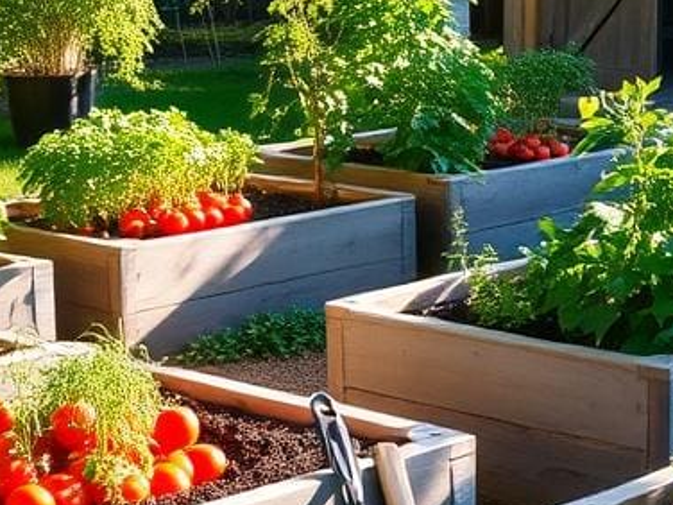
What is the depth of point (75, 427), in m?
3.848
